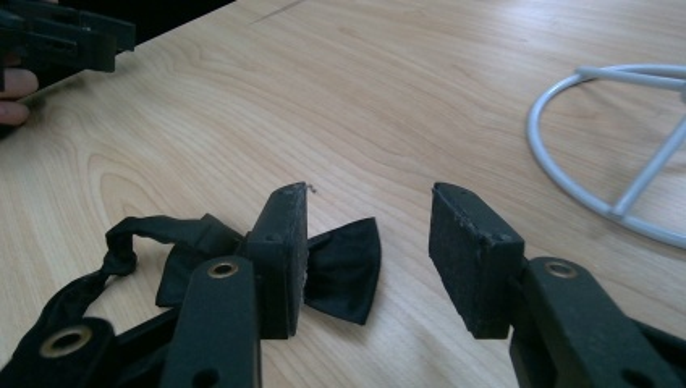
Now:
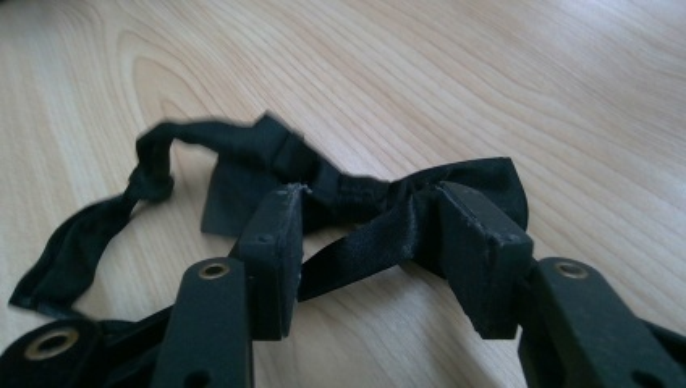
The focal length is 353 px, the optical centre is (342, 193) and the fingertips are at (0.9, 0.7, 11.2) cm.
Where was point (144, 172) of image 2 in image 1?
[113, 254]
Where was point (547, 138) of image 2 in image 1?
[405, 188]
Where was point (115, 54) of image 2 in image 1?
[86, 174]
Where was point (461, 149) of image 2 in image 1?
[344, 208]
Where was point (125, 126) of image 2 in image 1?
[95, 230]
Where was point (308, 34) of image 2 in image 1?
[233, 136]
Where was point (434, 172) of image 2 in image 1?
[329, 235]
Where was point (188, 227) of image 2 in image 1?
[145, 298]
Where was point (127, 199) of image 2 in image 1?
[102, 273]
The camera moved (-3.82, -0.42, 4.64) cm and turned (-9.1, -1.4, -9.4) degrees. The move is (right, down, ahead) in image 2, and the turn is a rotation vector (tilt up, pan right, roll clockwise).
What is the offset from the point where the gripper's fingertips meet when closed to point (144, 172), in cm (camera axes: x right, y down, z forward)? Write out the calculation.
Same point in image 1: (113, 254)
Lens distortion: small, but the point shifts too little to triangulate reliably
Depth: about 11.6 cm
Right of the camera = (x - centre x) * depth / focal length = (144 - 342) * 11.6 / 353 = -6.5 cm
Down from the camera = (y - centre y) * depth / focal length = (172 - 193) * 11.6 / 353 = -0.7 cm
Offset = (right, down, depth) - fingertips = (-6.5, -0.7, 11.6) - (0.9, 0.7, 11.2) = (-7.4, -1.4, 0.4) cm
Between the fingers? no
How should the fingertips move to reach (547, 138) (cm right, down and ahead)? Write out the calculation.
Same point in image 1: (405, 188)
Lens distortion: small
Without the rotation = (405, 188) rotated by (9.1, 1.4, 9.4) degrees = (419, 143)
Parallax in x = 419 - 547 = -128 px
Pixels from centre = 419 - 342 = 77 px
Depth = (focal length * move right - pixels from centre * move ahead) / parallax = (353 * (-3.82) - 77 * 4.64) / (-128) = (-1348.46 - 357.28) / (-128) = -1705.74 / (-128) = 13.3 cm
Right of the camera = (x - centre x) * depth / focal length = (547 - 342) * 13.3 / 353 = 7.7 cm
Down from the camera = (y - centre y) * depth / focal length = (138 - 193) * 13.3 / 353 = -2.1 cm
Offset = (right, down, depth) - fingertips = (7.7, -2.1, 13.3) - (0.9, 0.7, 11.2) = (6.8, -2.8, 2.1) cm
Between the fingers? no
